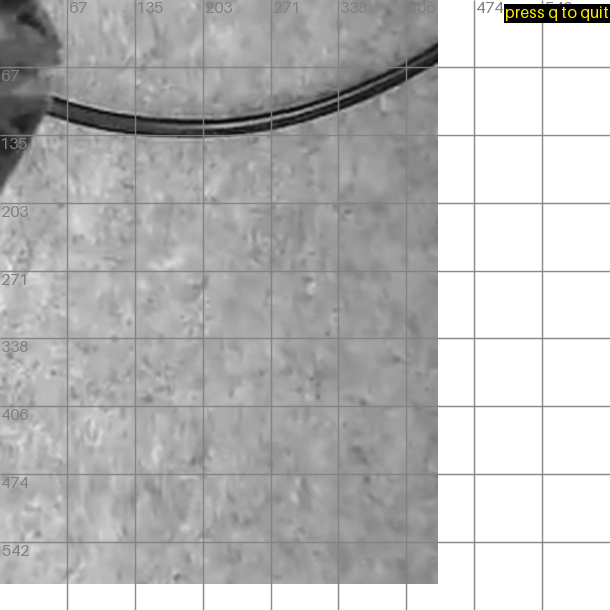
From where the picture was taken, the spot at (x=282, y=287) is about 0.275 m away.
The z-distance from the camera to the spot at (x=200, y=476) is 0.276 m.
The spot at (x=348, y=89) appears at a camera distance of 0.267 m.
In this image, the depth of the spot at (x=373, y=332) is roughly 0.277 m.
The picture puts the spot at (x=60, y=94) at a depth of 0.270 m.
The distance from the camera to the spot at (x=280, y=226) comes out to 0.275 m.
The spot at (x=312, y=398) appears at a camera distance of 0.277 m.
